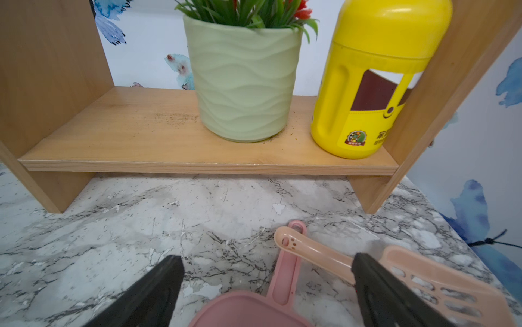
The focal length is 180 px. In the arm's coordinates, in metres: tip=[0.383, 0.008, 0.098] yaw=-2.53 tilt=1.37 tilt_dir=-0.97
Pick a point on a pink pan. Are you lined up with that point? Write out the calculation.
Pink pan: at (249, 308)
Where the gripper would land, going straight down: (254, 316)
Gap right in the picture ~ -0.004 m
Gap up in the picture ~ 0.004 m
Picture right, in the arm's axes = (cos(yaw), sin(yaw)) = (cos(-2.53), sin(-2.53)) = (-0.819, -0.574)
Picture up, in the arm's axes = (-sin(yaw), cos(yaw)) = (0.574, -0.819)
Move = gap right * picture right + gap up * picture up = -0.004 * (-0.819, -0.574) + 0.004 * (0.574, -0.819) = (0.006, -0.001) m
Goal = tip + move = (0.383, 0.008) + (0.006, -0.001) = (0.389, 0.007) m
Distance to move = sqrt(0.006**2 + (-0.001)**2) = 0.006 m
Lined up (within 0.02 m)? 0.006 < 0.02, so yes
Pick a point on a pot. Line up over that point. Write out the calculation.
Pot: at (243, 85)
Where the gripper would land, going straight down: (254, 316)
Gap right in the picture ~ -0.021 m
Gap up in the picture ~ 0.108 m
Picture right, in the arm's axes = (cos(yaw), sin(yaw)) = (cos(-2.53), sin(-2.53)) = (-0.819, -0.574)
Picture up, in the arm's axes = (-sin(yaw), cos(yaw)) = (0.574, -0.819)
Move = gap right * picture right + gap up * picture up = -0.021 * (-0.819, -0.574) + 0.108 * (0.574, -0.819) = (0.079, -0.076) m
Goal = tip + move = (0.383, 0.008) + (0.079, -0.076) = (0.462, -0.068) m
Distance to move = sqrt(0.079**2 + (-0.076)**2) = 0.110 m
Lined up before the move (within 0.02 m)? 0.110 >= 0.02, so no
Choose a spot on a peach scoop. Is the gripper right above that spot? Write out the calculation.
Peach scoop: at (423, 272)
Where the gripper would land, going straight down: (254, 316)
Gap right in the picture ~ 0.153 m
Gap up in the picture ~ 0.032 m
Picture right, in the arm's axes = (cos(yaw), sin(yaw)) = (cos(-2.53), sin(-2.53)) = (-0.819, -0.574)
Picture up, in the arm's axes = (-sin(yaw), cos(yaw)) = (0.574, -0.819)
Move = gap right * picture right + gap up * picture up = 0.153 * (-0.819, -0.574) + 0.032 * (0.574, -0.819) = (-0.107, -0.114) m
Goal = tip + move = (0.383, 0.008) + (-0.107, -0.114) = (0.276, -0.106) m
Distance to move = sqrt((-0.107)**2 + (-0.114)**2) = 0.156 m
Lined up (within 0.02 m)? 0.156 >= 0.02, so no
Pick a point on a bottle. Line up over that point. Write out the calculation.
Bottle: at (367, 99)
Where the gripper would land, going straight down: (254, 316)
Gap right in the picture ~ 0.076 m
Gap up in the picture ~ 0.097 m
Picture right, in the arm's axes = (cos(yaw), sin(yaw)) = (cos(-2.53), sin(-2.53)) = (-0.819, -0.574)
Picture up, in the arm's axes = (-sin(yaw), cos(yaw)) = (0.574, -0.819)
Move = gap right * picture right + gap up * picture up = 0.076 * (-0.819, -0.574) + 0.097 * (0.574, -0.819) = (-0.007, -0.123) m
Goal = tip + move = (0.383, 0.008) + (-0.007, -0.123) = (0.376, -0.115) m
Distance to move = sqrt((-0.007)**2 + (-0.123)**2) = 0.123 m
Lined up before the move (within 0.02 m)? 0.123 >= 0.02, so no
